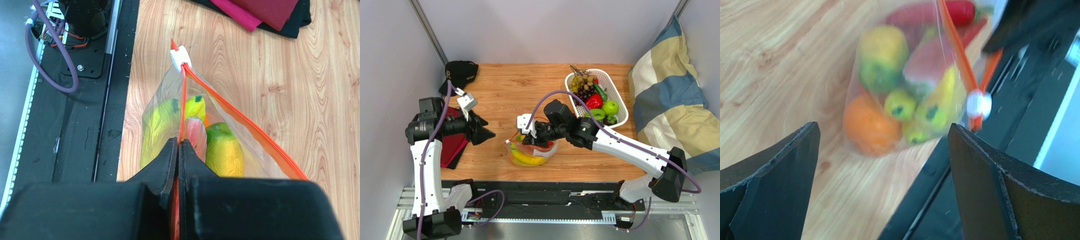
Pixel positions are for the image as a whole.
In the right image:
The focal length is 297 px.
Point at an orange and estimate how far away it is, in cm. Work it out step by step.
Pixel: (870, 128)
Endpoints: (846, 105), (892, 149)
Apparent span = √((892 - 846)² + (149 - 105)²) = 64 px
Real span ≈ 7.2 cm
Depth = focal length · real span / apparent span = 297 · 7.2 / 64 = 33.4 cm
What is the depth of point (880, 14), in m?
0.484
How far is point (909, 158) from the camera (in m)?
0.434
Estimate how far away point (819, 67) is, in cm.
43.3
